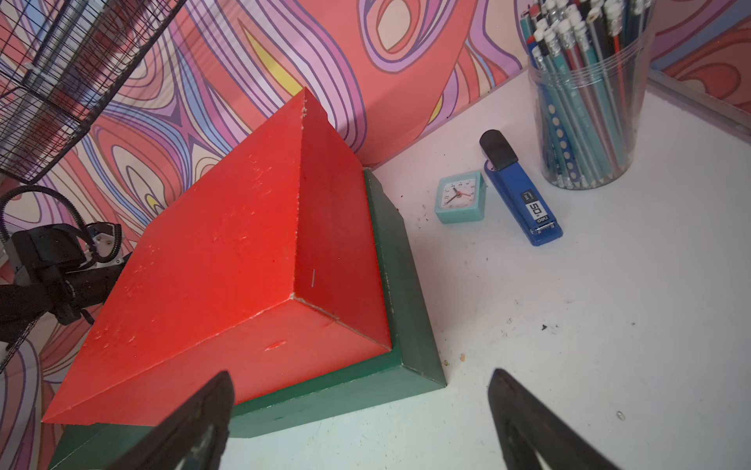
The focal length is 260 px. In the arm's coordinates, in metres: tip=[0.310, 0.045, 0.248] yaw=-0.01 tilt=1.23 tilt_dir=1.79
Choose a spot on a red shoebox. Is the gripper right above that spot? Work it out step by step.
Red shoebox: at (248, 291)
Spot straight below the gripper: (499, 441)
Error right in the picture ~ -0.088 m
Error up in the picture ~ 0.060 m
Picture right, in the arm's axes = (cos(yaw), sin(yaw)) = (cos(-0.01), sin(-0.01)) = (1.000, -0.010)
Picture up, in the arm's axes = (-sin(yaw), cos(yaw)) = (0.010, 1.000)
Move = error right * picture right + error up * picture up = -0.088 * (1.000, -0.010) + 0.060 * (0.010, 1.000) = (-0.087, 0.061) m
New position = tip + move = (0.310, 0.045) + (-0.087, 0.061) = (0.223, 0.106) m
Length of the move = sqrt((-0.087)**2 + 0.061**2) = 0.106 m
Lined up (within 0.02 m)? 0.106 >= 0.02, so no
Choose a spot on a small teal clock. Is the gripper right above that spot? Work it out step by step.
Small teal clock: at (460, 196)
Spot straight below the gripper: (499, 441)
Error right in the picture ~ 0.033 m (as if seen from straight overhead; perspective puts the point's pixel left of the landing spot)
Error up in the picture ~ 0.262 m
Picture right, in the arm's axes = (cos(yaw), sin(yaw)) = (cos(-0.01), sin(-0.01)) = (1.000, -0.010)
Picture up, in the arm's axes = (-sin(yaw), cos(yaw)) = (0.010, 1.000)
Move = error right * picture right + error up * picture up = 0.033 * (1.000, -0.010) + 0.262 * (0.010, 1.000) = (0.036, 0.262) m
New position = tip + move = (0.310, 0.045) + (0.036, 0.262) = (0.346, 0.307) m
Length of the move = sqrt(0.036**2 + 0.262**2) = 0.264 m
Lined up (within 0.02 m)? 0.264 >= 0.02, so no
